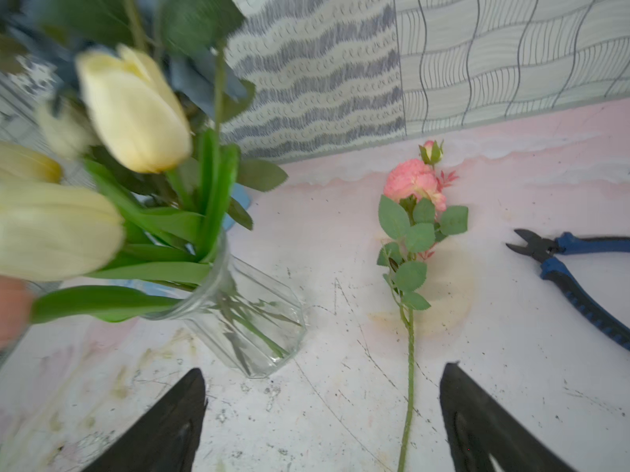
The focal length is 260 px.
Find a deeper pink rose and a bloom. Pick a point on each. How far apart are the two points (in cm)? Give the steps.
Deeper pink rose: pixel (410, 179), depth ≈ 32.9 cm
Bloom: pixel (137, 117), depth ≈ 10.1 cm
Gap in the image plane ≈ 18.4 cm
Depth gap = 32.9 − 10.1 = 22.8 cm
Total distance = √(gap in the image plane² + depth gap²) = √(18.4² + 22.8²) = 29.3 cm
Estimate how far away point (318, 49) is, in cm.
43.2
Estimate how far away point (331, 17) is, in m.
0.397
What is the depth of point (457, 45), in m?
0.399
